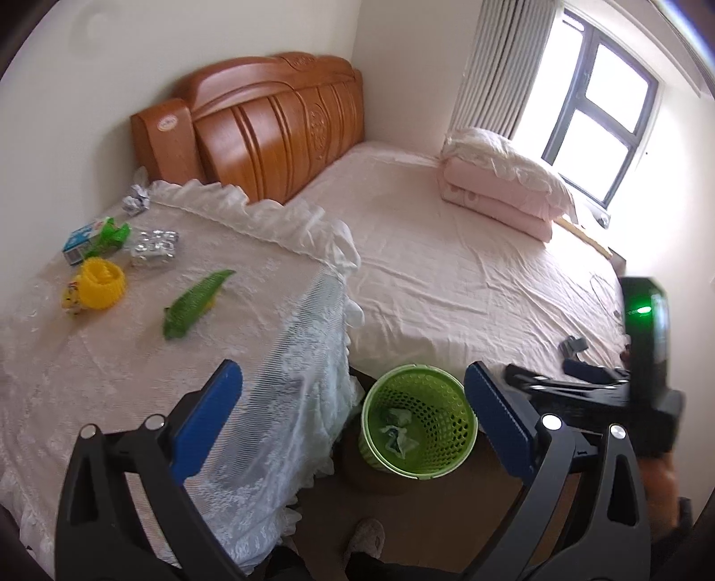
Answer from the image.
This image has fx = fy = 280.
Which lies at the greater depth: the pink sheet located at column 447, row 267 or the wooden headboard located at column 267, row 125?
the pink sheet
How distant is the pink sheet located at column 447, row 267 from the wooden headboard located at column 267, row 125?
~77.5 centimeters
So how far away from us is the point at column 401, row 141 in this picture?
~164.1 centimeters
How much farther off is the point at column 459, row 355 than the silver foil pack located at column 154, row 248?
~35.2 centimeters
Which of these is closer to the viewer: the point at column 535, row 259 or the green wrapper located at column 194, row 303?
the green wrapper located at column 194, row 303
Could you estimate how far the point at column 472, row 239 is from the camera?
~106.0 centimeters
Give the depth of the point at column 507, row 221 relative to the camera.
~117.9 centimeters
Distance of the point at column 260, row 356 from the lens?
~28.2 centimeters
